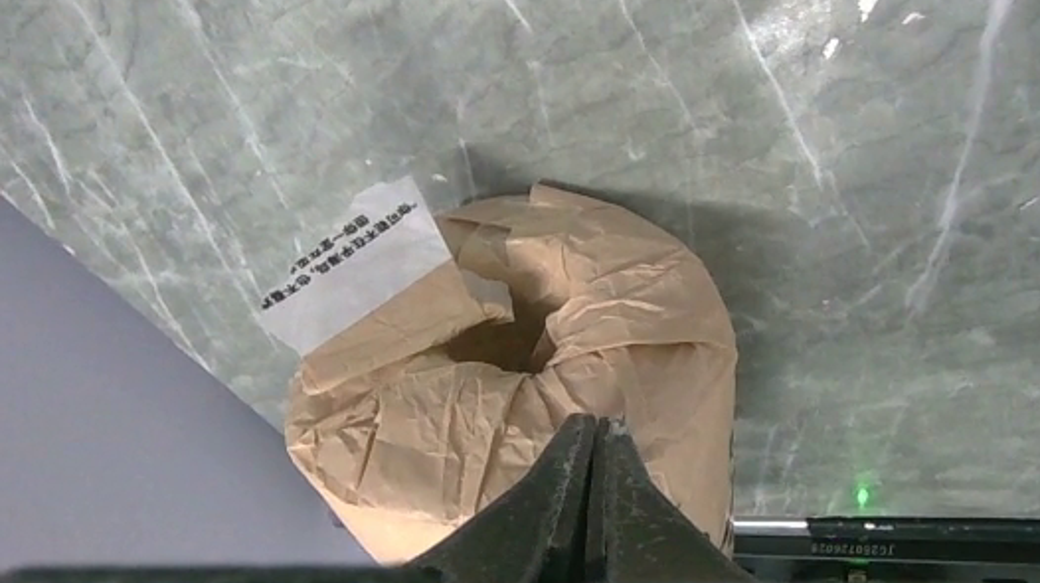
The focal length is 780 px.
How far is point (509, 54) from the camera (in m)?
0.188
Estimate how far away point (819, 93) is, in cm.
17.6
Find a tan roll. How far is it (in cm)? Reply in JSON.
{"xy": [519, 376], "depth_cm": 16.2}
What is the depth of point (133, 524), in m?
0.342
